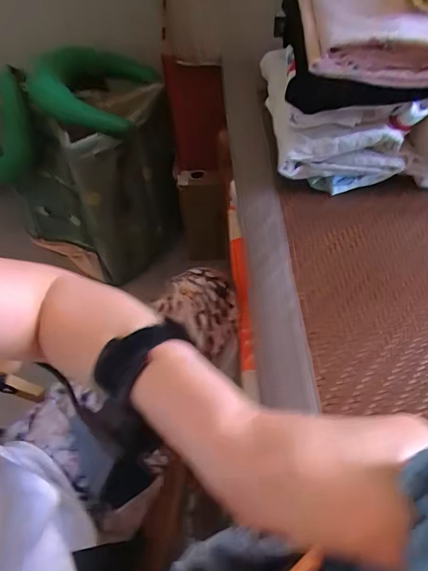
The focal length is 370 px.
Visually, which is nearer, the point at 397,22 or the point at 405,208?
the point at 397,22

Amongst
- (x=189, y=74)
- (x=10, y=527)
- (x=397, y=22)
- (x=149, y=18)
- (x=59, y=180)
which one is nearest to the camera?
(x=10, y=527)

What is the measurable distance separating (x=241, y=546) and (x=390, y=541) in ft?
0.237

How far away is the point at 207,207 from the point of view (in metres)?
0.910

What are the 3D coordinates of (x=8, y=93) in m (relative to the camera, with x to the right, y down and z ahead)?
(-0.446, -0.417, 0.924)

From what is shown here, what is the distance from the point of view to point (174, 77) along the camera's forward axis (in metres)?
0.796

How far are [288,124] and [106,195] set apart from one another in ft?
2.174

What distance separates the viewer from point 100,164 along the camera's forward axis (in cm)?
88.5

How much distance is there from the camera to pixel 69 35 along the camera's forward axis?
844 mm

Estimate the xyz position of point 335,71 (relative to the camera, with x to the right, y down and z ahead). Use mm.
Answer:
(101, -172, 307)

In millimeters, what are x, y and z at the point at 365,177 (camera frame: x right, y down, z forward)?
(159, -110, 381)

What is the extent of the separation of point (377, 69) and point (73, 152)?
2.143 feet

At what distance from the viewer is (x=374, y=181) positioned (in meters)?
0.390

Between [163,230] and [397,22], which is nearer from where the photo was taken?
[397,22]

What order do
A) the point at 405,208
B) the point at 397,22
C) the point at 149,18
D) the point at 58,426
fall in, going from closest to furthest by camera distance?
the point at 397,22 < the point at 405,208 < the point at 58,426 < the point at 149,18

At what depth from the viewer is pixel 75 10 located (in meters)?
0.741

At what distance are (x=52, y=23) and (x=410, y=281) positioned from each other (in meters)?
0.866

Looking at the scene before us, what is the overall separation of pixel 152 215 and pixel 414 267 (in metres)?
0.731

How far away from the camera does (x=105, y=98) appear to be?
0.873 meters

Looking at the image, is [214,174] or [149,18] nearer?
[149,18]

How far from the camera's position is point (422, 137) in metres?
0.345

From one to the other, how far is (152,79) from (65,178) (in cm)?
30.3

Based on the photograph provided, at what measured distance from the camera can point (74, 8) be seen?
733 millimetres
